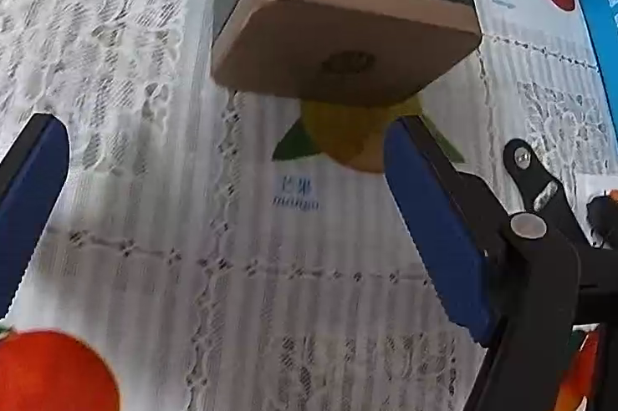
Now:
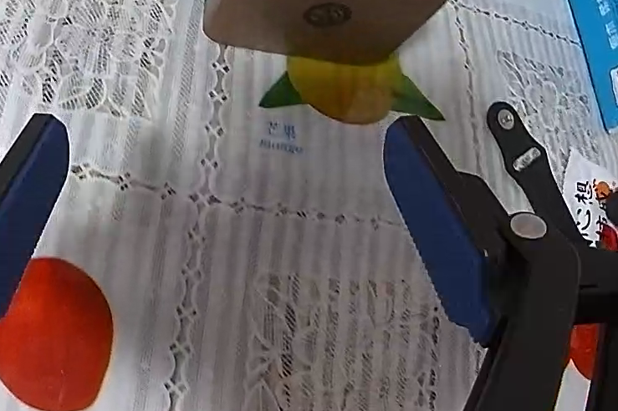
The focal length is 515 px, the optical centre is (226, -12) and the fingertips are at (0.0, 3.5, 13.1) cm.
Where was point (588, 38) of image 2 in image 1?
[606, 62]
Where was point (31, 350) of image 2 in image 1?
out of view
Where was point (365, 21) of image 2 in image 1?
[389, 67]
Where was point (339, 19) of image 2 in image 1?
[361, 67]
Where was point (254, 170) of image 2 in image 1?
[267, 230]
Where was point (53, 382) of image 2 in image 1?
out of view
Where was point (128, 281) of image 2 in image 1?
[134, 350]
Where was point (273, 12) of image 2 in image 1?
[289, 61]
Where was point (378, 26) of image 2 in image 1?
[402, 72]
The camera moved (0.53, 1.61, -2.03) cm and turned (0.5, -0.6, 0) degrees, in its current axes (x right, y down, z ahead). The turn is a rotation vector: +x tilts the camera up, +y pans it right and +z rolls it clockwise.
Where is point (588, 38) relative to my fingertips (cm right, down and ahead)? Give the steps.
In image 1: (606, 62)
Lens distortion: too large to triangulate
Depth by eye: about 26.6 cm
Right of the camera: about 22.9 cm
Down from the camera: about 3.1 cm
From the fingertips = (right, down, depth) - fingertips = (22.9, 3.1, 26.6) - (0.0, 3.5, 13.1) = (22.9, -0.4, 13.5) cm
Is that point where the fingertips would close? no
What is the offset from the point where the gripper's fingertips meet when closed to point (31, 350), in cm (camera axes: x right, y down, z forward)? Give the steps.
In image 1: out of view, so can't triangulate
Depth by eye: about 12.2 cm
Right of the camera: about -6.1 cm
Down from the camera: about 11.3 cm
From the fingertips = (right, down, depth) - fingertips = (-6.1, 11.3, 12.2) - (0.0, 3.5, 13.1) = (-6.1, 7.8, -0.9) cm
Is that point where the fingertips would close? no
